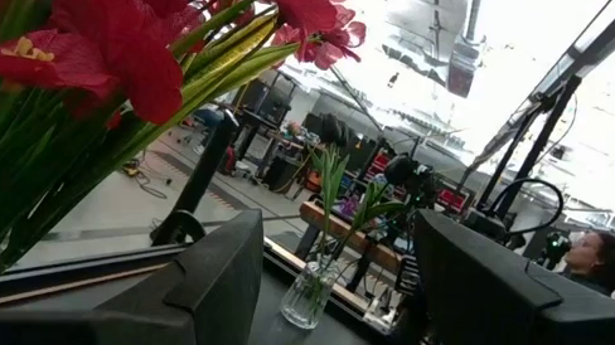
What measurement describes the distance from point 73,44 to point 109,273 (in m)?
0.472

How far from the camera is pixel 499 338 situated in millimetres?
68

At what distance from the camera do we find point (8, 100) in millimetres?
110

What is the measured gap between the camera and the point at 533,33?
3.743 metres

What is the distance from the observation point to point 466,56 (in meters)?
4.565

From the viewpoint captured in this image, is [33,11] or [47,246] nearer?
[33,11]

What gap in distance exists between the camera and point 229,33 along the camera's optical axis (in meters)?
0.147

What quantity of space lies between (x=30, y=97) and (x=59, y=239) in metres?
2.430

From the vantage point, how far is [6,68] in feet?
0.311

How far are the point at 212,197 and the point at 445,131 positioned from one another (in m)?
3.120

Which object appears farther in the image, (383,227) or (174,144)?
(174,144)

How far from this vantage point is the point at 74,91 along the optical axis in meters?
0.111

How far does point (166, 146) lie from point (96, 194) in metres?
2.479

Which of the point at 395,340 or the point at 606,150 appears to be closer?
the point at 395,340

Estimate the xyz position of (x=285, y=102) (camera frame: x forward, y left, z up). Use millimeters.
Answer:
(6026, 325, 1038)

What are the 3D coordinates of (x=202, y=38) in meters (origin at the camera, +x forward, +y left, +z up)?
(0.135, 0.035, 0.045)

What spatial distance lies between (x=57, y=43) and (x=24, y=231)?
0.209 feet

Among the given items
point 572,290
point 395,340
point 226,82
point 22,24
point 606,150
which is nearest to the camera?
point 572,290

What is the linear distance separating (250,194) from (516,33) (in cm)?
350.3

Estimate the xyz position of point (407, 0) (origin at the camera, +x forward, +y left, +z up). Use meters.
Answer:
(4.666, -1.164, 1.999)

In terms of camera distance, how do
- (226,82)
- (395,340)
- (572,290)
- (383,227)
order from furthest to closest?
(383,227)
(395,340)
(226,82)
(572,290)

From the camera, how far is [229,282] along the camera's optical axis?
0.072 metres

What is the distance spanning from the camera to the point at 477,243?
8.3cm
